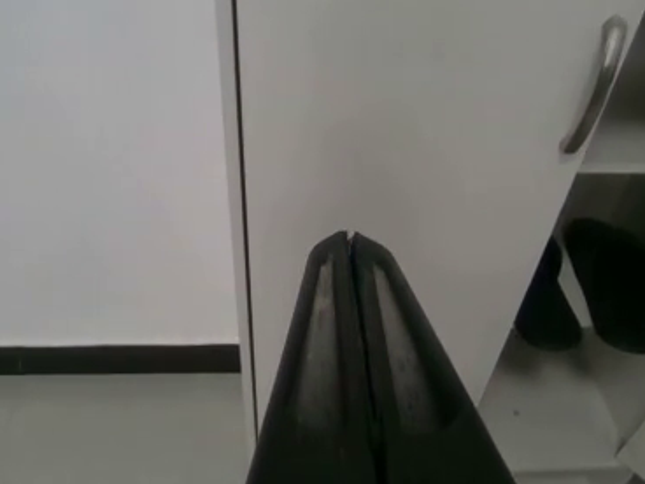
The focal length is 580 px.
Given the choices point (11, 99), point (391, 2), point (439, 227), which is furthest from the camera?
point (11, 99)

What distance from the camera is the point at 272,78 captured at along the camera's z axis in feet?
1.009

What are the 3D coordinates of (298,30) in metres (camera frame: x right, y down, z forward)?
(-0.012, -0.106, 0.294)

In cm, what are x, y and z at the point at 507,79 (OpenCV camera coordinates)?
(10.4, -9.1, 33.1)

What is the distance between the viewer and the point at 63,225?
2.257 feet

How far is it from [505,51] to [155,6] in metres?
0.355

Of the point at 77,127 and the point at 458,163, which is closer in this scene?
the point at 458,163

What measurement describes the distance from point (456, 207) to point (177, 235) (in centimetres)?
42.1

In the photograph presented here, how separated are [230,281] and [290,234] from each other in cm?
40.5

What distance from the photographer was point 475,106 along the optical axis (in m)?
0.339

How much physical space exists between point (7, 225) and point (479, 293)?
1.831 ft

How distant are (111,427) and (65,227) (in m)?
0.312

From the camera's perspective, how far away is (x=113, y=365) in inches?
33.62

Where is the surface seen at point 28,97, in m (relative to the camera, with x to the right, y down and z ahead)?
(-0.301, -0.148, 0.584)

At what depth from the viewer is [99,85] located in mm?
581

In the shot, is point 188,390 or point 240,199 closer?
point 240,199

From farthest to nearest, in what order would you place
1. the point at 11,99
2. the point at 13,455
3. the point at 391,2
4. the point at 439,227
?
1. the point at 13,455
2. the point at 11,99
3. the point at 439,227
4. the point at 391,2

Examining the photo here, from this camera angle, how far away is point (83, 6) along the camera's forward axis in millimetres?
532

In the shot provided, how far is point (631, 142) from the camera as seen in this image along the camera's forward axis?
46.6 cm

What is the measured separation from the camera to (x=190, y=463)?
0.779m

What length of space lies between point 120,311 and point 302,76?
1.913 feet

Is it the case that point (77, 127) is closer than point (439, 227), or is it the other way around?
point (439, 227)

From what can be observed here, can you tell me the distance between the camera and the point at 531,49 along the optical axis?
1.053 ft
